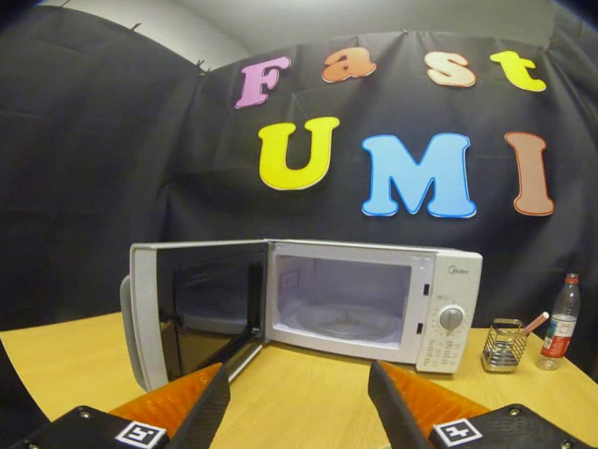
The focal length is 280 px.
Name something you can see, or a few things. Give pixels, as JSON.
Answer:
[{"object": "microwave", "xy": [344, 306]}]

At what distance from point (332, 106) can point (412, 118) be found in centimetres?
28.7

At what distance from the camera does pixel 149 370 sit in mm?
212

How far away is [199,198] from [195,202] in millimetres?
28

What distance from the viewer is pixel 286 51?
3.515 feet

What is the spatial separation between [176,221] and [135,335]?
3.207ft

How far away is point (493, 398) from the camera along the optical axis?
0.27 m

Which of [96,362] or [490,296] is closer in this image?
[96,362]

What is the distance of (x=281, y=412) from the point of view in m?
0.28

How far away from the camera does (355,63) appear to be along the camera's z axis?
912 millimetres

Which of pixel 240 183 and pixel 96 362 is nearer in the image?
pixel 96 362

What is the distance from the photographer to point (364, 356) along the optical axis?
0.44 m

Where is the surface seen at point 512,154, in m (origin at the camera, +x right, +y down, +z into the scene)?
(0.636, -0.271, 0.631)

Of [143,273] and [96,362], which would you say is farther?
[96,362]

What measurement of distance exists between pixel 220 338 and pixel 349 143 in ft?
2.48

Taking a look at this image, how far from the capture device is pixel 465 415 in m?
0.07

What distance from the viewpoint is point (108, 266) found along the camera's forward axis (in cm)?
86.2

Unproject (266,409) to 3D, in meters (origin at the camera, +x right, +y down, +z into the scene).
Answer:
(-0.044, 0.275, 0.286)
